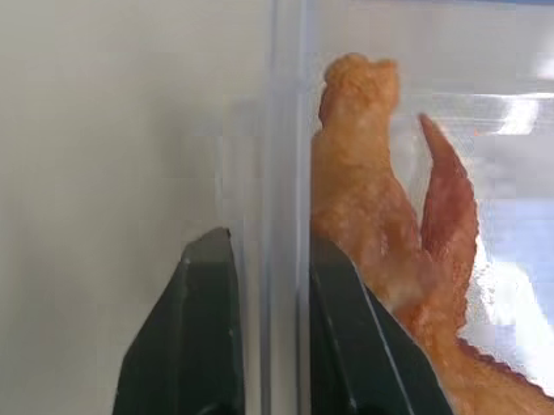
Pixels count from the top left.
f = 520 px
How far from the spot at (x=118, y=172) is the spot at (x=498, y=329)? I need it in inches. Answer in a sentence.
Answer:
The actual distance between the spot at (x=498, y=329) and the spot at (x=118, y=172) is close to 4.6 inches.
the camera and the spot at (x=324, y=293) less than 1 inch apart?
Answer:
no
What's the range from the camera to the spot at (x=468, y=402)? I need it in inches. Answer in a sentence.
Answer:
The distance from the camera to the spot at (x=468, y=402) is 3.9 inches.
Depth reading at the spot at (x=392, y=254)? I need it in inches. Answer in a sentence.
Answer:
In camera coordinates, the spot at (x=392, y=254) has a depth of 3.9 inches.
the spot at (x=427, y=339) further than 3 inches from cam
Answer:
yes
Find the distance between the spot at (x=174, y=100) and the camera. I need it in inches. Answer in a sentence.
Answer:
In this image, the depth of the spot at (x=174, y=100) is roughly 6.7 inches.
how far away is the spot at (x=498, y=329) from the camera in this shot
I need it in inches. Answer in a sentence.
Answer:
Looking through the camera, the spot at (x=498, y=329) is about 5.4 inches away.
